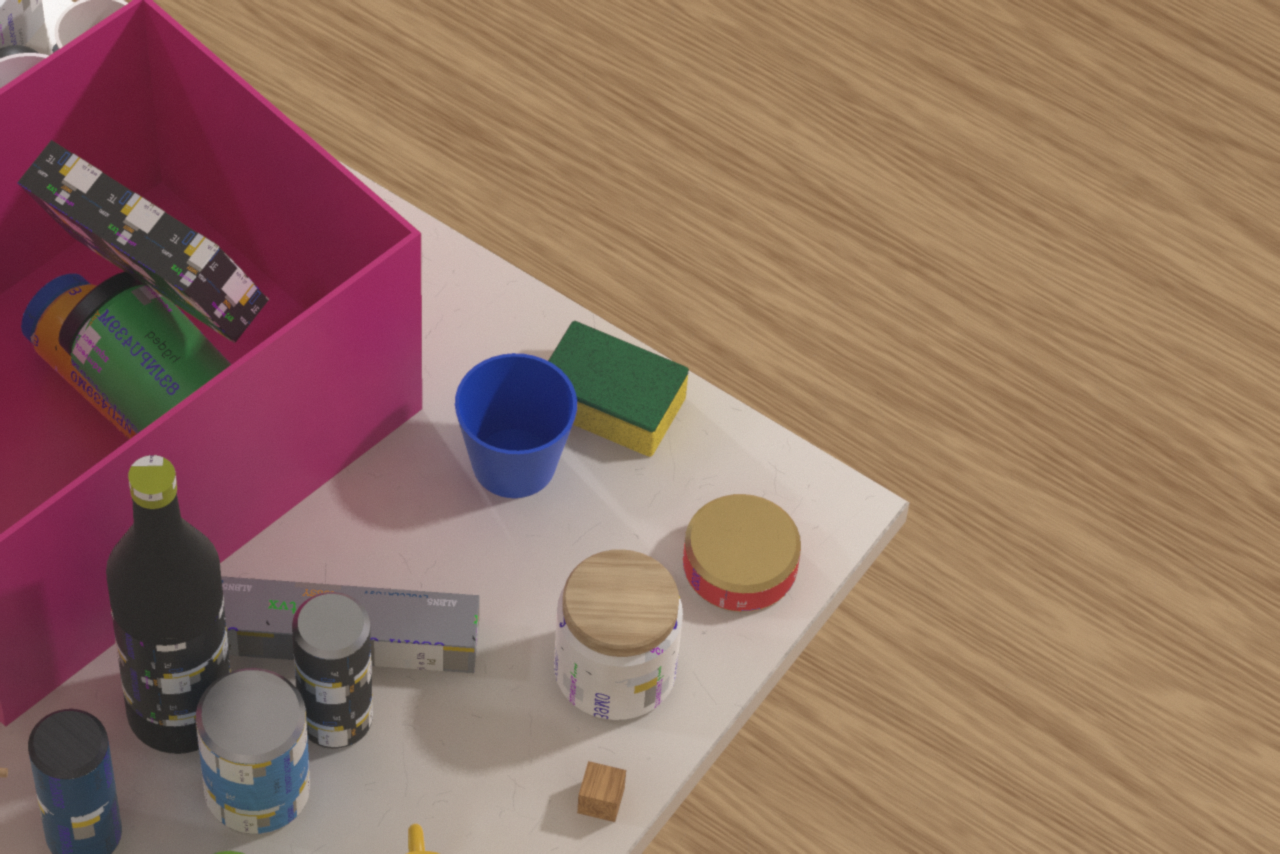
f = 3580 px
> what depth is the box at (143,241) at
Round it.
~2.5 m
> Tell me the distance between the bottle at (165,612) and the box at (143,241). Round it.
~0.3 m
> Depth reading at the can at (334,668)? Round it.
~2.4 m
